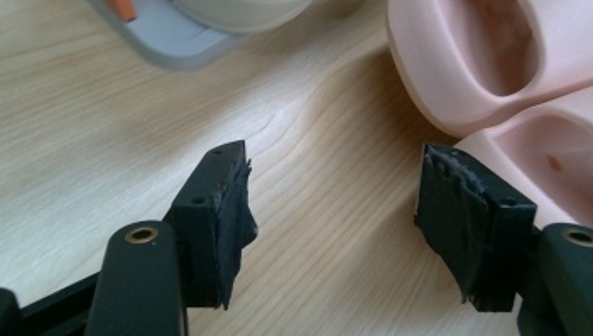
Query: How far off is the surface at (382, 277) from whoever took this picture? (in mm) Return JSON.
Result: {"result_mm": 189}
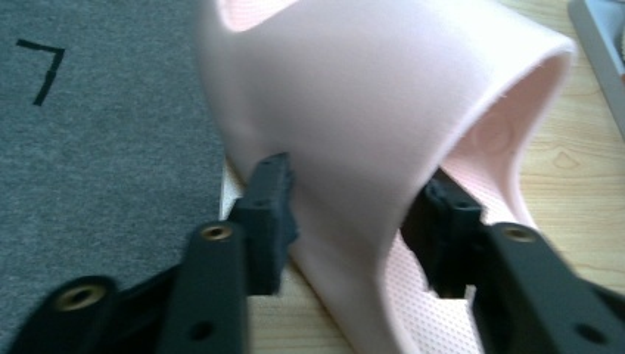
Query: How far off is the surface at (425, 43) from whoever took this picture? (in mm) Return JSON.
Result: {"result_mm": 102}
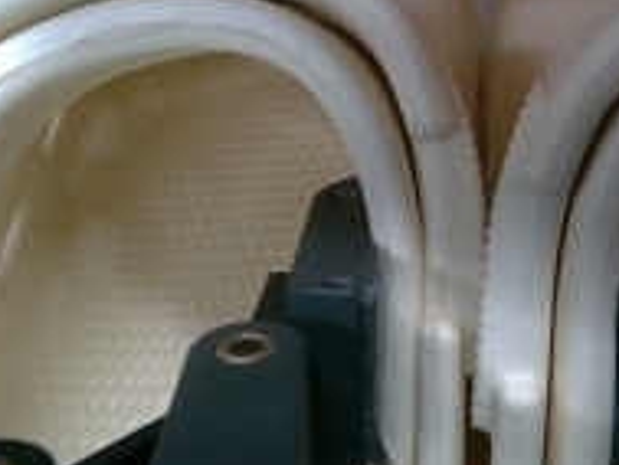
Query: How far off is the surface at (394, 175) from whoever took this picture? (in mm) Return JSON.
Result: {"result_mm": 86}
